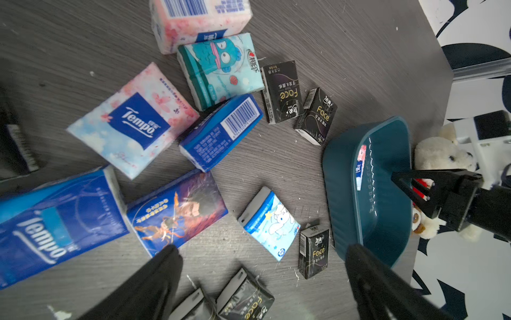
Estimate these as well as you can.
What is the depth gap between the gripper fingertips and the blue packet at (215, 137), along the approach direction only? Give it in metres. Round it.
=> 0.08
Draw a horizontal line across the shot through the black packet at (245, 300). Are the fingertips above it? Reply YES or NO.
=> YES.
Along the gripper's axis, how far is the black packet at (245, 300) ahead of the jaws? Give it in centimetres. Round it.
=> 5
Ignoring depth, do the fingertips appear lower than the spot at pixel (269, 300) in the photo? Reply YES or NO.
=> NO.
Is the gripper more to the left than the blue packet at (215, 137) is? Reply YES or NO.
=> NO.
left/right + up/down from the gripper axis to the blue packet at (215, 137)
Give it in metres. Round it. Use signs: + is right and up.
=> -0.04, 0.03
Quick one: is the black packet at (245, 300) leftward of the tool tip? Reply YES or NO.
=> YES.
